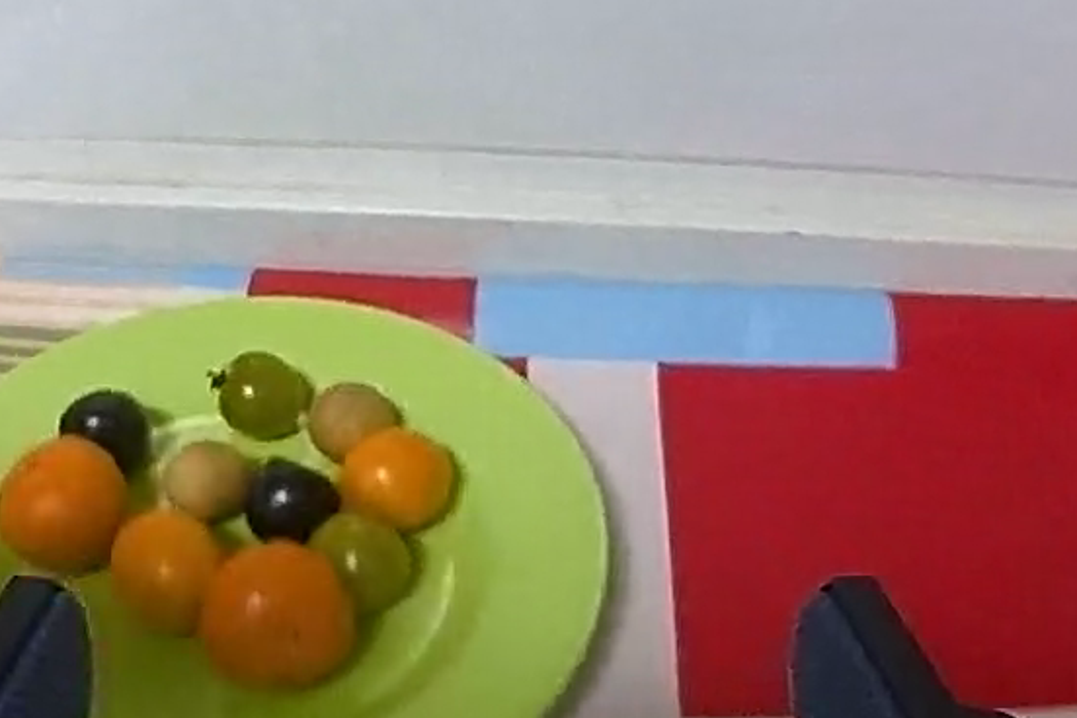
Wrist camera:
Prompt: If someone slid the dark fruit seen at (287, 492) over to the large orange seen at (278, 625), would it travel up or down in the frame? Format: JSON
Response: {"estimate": "down"}

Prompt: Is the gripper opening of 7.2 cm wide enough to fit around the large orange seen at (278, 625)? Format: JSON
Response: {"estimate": true}

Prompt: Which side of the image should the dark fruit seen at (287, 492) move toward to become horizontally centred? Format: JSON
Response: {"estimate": "right"}

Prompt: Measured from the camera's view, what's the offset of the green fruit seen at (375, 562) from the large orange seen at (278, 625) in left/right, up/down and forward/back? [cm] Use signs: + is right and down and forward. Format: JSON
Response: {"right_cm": 2.3, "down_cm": -0.8, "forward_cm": 3.5}

